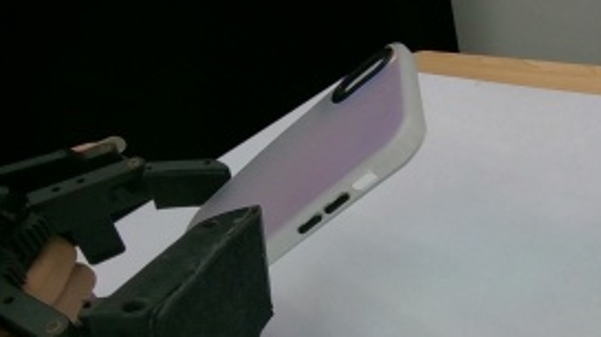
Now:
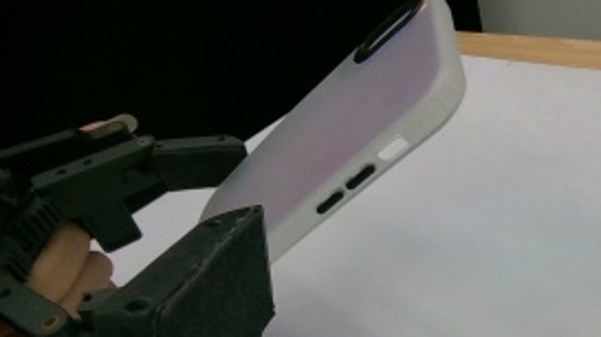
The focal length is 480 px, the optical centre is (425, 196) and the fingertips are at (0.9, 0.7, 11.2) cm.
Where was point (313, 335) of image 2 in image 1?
out of view
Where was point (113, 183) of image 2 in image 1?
[102, 201]
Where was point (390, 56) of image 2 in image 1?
[363, 100]
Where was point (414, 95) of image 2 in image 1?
[382, 138]
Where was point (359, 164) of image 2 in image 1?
[336, 192]
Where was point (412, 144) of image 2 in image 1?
[381, 177]
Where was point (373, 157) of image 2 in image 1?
[348, 187]
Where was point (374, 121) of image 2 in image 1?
[348, 157]
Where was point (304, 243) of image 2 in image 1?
[289, 256]
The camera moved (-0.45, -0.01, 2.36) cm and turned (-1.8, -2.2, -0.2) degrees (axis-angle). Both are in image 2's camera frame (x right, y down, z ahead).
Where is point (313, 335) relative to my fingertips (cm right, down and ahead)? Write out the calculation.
In image 1: out of view, so can't triangulate
Depth by eye ≈ 28.5 cm
Right of the camera = (x − centre x) × depth / focal length = (313 − 425) × 28.5 / 480 = -6.7 cm
Down from the camera = (y − centre y) × depth / focal length = (335 − 196) × 28.5 / 480 = 8.3 cm
From the fingertips = (right, down, depth) − fingertips = (-6.7, 8.3, 28.5) − (0.9, 0.7, 11.2) = (-7.6, 7.6, 17.3) cm
Is that point where the fingertips would close? no
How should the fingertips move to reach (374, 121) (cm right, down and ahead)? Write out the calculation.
In image 1: (348, 157)
Lens distortion: small, but the point shifts too little to triangulate reliably
Depth by eye ≈ 13.3 cm
Right of the camera = (x − centre x) × depth / focal length = (374 − 425) × 13.3 / 480 = -1.4 cm
Down from the camera = (y − centre y) × depth / focal length = (121 − 196) × 13.3 / 480 = -2.1 cm
From the fingertips = (right, down, depth) − fingertips = (-1.4, -2.1, 13.3) − (0.9, 0.7, 11.2) = (-2.3, -2.8, 2.1) cm
Is that point where the fingertips would close? no
